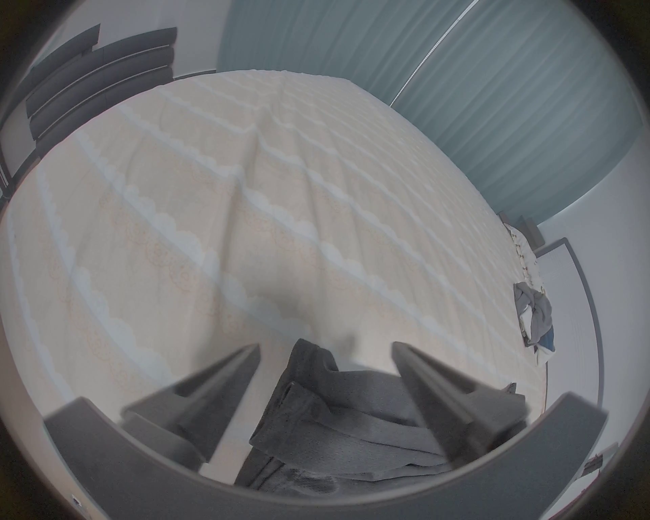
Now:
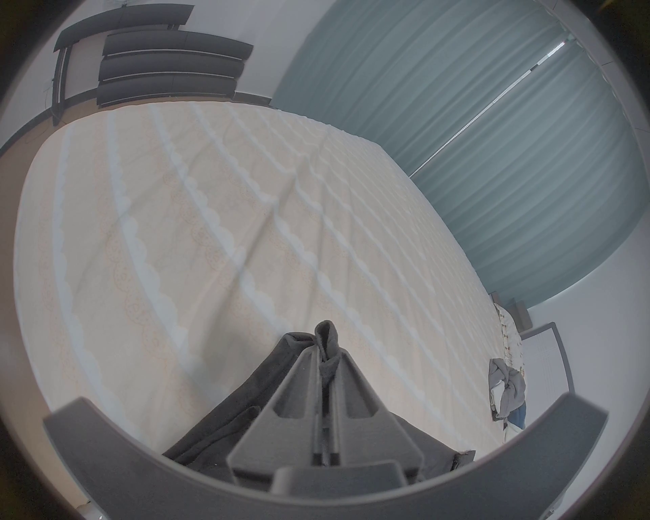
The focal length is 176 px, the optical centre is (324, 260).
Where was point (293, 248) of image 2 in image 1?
[280, 223]
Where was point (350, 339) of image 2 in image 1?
[380, 312]
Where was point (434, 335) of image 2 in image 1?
[462, 275]
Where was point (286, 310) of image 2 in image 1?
[295, 308]
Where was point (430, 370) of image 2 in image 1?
[466, 315]
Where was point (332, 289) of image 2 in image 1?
[344, 260]
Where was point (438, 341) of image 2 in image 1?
[467, 281]
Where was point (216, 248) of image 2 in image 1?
[181, 262]
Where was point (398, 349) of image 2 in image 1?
[432, 305]
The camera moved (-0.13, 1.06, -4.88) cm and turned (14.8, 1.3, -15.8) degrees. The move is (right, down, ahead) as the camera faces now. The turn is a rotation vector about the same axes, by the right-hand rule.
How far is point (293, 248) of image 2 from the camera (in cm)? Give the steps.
Match in image 1: (280, 223)
Lens distortion: small
Corrected for the turn = (280, 223) rotated by (-14.8, -1.3, 15.8) degrees = (282, 258)
Disparity in x = 282 - 293 = -11 px
Pixels from centre = 282 - 324 = -42 px
Depth = (focal length · move right - pixels from centre · move ahead) / disparity = (176 · (-0.13) - (-42) · (-4.88)) / (-11) = (-22.88 - 204.96) / (-11) = -227.84 / (-11) = 20.7 cm
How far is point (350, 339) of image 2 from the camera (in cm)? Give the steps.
Match in image 1: (380, 312)
Lens distortion: small
Corrected for the turn = (380, 312) rotated by (-14.8, -1.3, 15.8) degrees = (358, 381)
Disparity in y = 381 - 339 = 42 px
Pixels from centre = 381 - 260 = 121 px
Depth = (focal length · move down - pixels from centre · move ahead) / disparity = (176 · 1.06 - 121 · (-4.88)) / 42 = (186.56 - (-590.48)) / 42 = 777.04 / 42 = 18.5 cm
